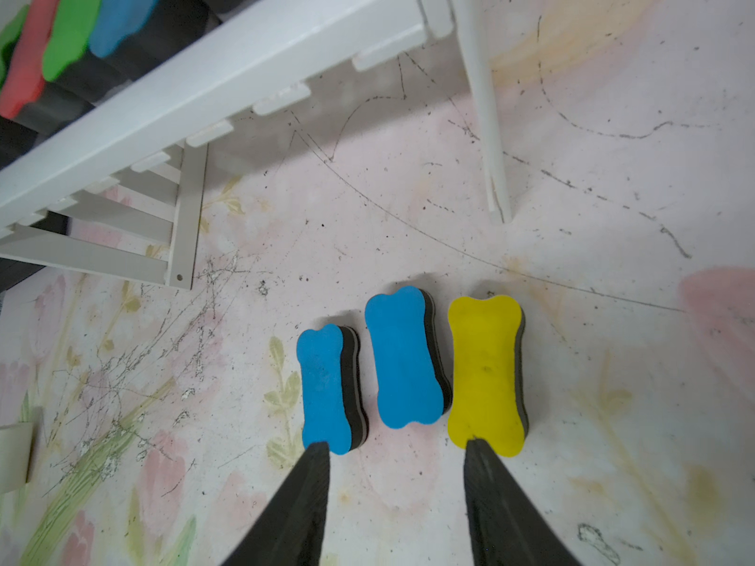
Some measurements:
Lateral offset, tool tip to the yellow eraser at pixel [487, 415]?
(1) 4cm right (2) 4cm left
1
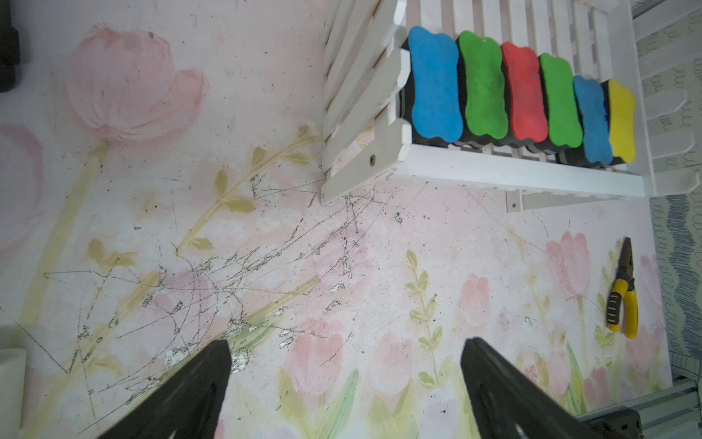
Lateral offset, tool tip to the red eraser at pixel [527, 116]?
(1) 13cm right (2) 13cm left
1
